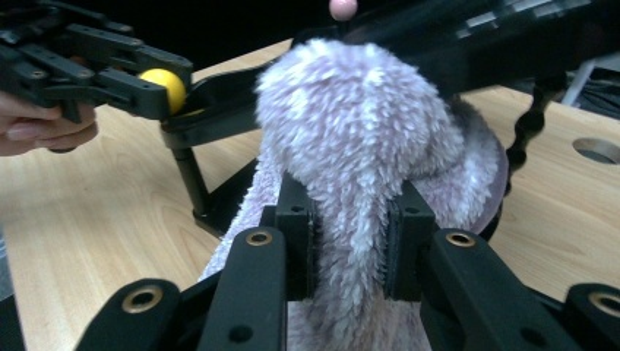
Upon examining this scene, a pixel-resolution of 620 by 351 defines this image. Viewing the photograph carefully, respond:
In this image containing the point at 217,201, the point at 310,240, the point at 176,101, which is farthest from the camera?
the point at 217,201

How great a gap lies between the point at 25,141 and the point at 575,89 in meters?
1.817

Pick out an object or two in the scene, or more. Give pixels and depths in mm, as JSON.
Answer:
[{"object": "tabletop", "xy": [601, 145], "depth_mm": 359}]

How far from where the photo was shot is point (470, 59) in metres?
0.125

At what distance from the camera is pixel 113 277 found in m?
0.259

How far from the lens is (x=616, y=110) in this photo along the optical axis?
4.855ft

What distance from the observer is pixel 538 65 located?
0.394 feet

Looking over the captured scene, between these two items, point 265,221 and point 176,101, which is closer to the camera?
point 265,221

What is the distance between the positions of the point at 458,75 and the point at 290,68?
64mm

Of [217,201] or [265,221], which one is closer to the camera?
[265,221]

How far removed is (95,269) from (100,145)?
0.663 ft

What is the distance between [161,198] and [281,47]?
429mm

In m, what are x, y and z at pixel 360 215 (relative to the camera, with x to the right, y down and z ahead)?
(0.013, 0.011, 0.084)

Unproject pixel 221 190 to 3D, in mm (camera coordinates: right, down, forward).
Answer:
(-86, 16, 312)

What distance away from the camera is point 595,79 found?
5.488ft

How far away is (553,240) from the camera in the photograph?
26.6cm

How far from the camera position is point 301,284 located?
0.079 m

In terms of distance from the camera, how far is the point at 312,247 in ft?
0.271
